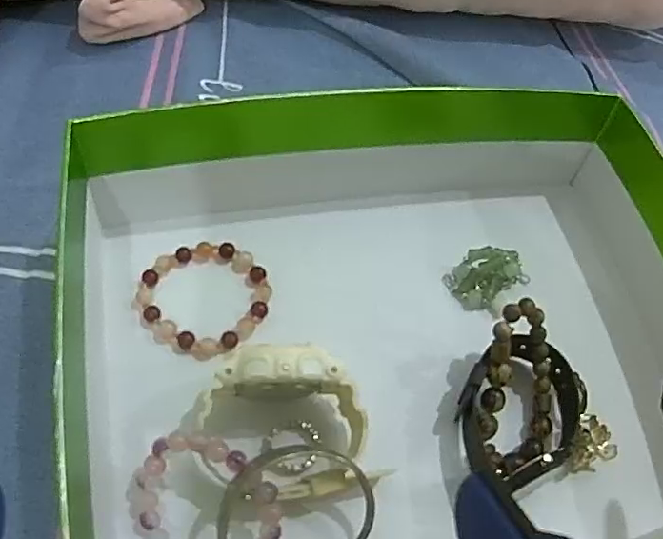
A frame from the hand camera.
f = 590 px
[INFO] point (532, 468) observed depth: 0.205 metres
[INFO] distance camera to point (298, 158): 0.267 metres
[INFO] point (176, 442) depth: 0.195 metres
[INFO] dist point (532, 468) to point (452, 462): 0.039 metres
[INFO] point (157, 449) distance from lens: 0.196 metres
